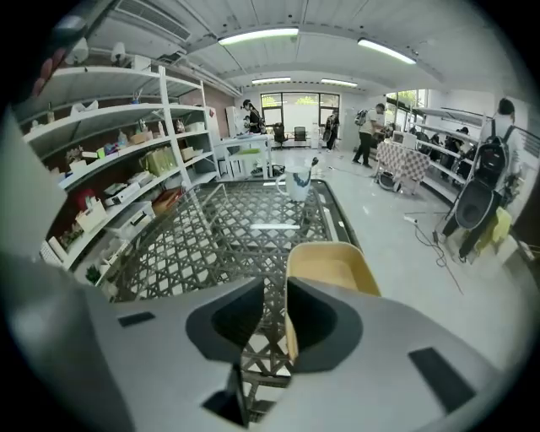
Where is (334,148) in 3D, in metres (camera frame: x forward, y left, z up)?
(4.901, -2.631, 2.915)

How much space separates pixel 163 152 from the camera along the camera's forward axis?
1179mm

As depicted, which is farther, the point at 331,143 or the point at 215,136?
the point at 331,143

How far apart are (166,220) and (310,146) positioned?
6.352 m

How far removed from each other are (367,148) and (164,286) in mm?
4250

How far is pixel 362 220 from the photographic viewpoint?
1296 millimetres

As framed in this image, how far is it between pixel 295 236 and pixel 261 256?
0.091 meters

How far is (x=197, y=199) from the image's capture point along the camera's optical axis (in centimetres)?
47.3

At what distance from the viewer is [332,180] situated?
217.4 centimetres

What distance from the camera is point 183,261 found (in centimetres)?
24.8

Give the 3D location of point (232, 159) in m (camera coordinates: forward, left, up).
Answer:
(1.624, 0.572, 0.779)

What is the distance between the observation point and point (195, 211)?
40.8cm

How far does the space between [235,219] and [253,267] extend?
164mm

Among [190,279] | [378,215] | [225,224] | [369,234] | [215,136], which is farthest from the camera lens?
[215,136]

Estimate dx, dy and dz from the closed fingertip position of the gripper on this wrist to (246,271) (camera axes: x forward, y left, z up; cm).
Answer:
(13.0, 4.7, -5.6)

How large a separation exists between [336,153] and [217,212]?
16.544 feet

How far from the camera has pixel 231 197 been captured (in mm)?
460

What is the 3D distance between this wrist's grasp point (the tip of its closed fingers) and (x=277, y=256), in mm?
152

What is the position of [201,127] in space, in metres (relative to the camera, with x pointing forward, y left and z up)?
(1.812, 1.284, 1.551)

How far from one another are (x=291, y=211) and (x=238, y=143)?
4.891ft

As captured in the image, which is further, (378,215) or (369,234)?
(378,215)

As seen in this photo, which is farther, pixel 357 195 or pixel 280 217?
pixel 357 195

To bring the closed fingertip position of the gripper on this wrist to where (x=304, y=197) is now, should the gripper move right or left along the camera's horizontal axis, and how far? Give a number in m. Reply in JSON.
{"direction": "right", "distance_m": 0.099}

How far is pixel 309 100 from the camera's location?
175.07 inches

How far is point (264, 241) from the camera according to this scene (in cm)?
28.9

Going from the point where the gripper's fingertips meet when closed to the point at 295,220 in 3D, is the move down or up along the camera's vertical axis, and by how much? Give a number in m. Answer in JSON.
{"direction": "up", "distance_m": 0.040}

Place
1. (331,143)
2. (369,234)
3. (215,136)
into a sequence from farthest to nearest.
(331,143), (215,136), (369,234)
